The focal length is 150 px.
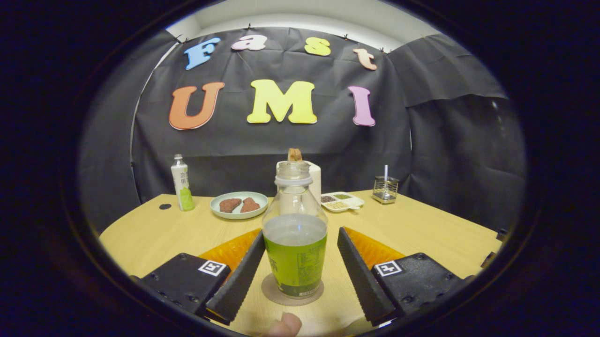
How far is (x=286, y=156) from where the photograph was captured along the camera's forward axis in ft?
2.164

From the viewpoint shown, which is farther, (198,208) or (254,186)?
(254,186)

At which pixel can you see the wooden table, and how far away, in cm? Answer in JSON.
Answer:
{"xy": [422, 234], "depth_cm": 25.7}

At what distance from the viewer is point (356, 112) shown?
749 mm

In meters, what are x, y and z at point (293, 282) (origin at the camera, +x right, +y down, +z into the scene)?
(-0.011, 0.130, 0.113)

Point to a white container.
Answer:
[315,180]

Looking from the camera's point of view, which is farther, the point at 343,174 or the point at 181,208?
the point at 343,174

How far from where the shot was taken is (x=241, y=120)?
23.48 inches

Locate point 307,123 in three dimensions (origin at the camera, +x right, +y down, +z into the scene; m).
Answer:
(0.016, -0.261, 0.686)

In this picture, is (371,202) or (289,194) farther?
(371,202)

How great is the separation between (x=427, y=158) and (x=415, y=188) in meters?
0.269

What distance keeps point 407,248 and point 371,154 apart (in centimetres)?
67.5

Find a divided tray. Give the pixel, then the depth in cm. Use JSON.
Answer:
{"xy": [341, 201], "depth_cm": 51.1}

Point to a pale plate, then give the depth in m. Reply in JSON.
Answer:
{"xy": [239, 205], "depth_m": 0.460}

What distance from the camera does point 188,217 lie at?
1.033 feet

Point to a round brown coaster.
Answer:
(269, 290)

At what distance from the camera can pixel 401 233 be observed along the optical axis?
28.4cm

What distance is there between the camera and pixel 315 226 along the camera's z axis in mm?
118

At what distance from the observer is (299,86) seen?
662mm

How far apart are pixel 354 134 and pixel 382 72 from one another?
28.58 inches

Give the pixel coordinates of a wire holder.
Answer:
(385,188)

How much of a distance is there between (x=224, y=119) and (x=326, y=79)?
597mm

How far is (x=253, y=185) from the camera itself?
63.0 centimetres
